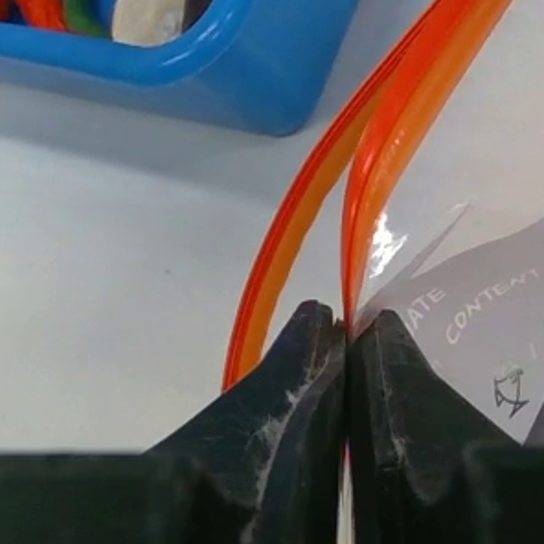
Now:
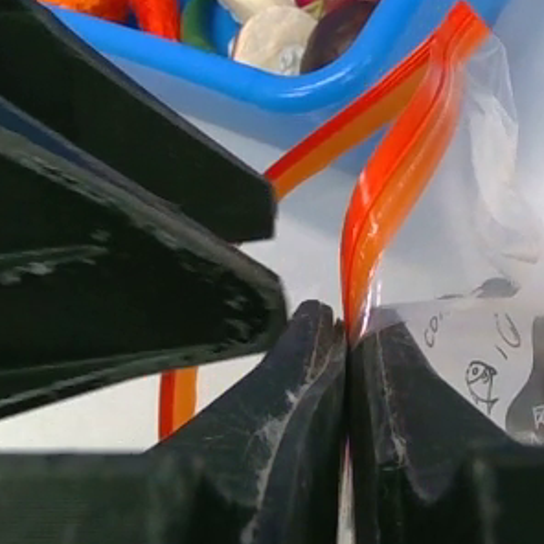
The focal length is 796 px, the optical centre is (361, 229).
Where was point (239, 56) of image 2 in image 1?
[118, 31]
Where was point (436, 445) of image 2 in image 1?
on the gripper
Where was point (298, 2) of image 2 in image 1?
out of view
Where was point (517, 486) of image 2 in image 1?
on the gripper
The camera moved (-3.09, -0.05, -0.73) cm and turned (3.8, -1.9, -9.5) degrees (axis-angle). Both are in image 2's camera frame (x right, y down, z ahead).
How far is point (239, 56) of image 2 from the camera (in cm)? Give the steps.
Match in image 1: (118, 31)
Lens distortion: small
With the camera's turn undone = (118, 31) rotated by (-3.8, 1.9, 9.5) degrees = (181, 53)
Shift in x = 181 - 239 = -58 px
Pixels from centre = 181 - 361 = -180 px
Depth = (focal length * move right - pixels from centre * move ahead) / shift = (796 * (-3.09) - (-180) * (-0.73)) / (-58) = (-2459.64 - 131.4) / (-58) = -2591.04 / (-58) = 44.7 cm
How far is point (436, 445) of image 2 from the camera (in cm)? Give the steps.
Match in image 1: it moves with the camera, so can't triangulate
Depth ~ 8.4 cm
